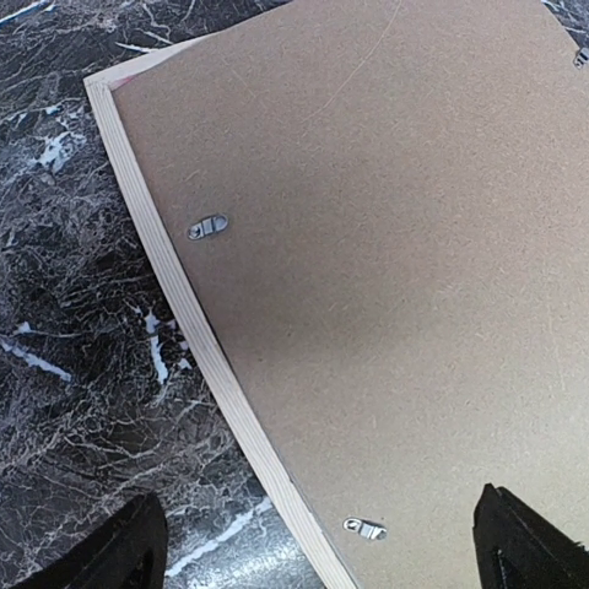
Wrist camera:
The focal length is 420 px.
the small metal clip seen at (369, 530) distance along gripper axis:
8.1 centimetres
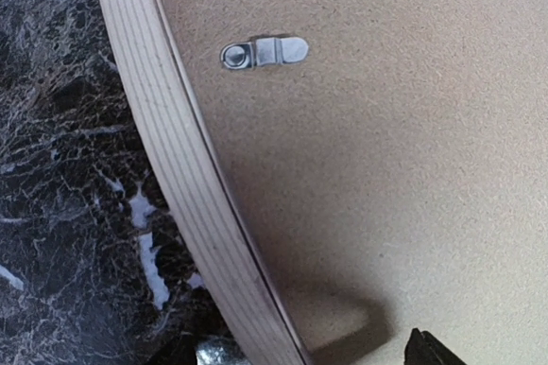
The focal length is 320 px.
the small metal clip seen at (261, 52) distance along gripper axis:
3.1 centimetres
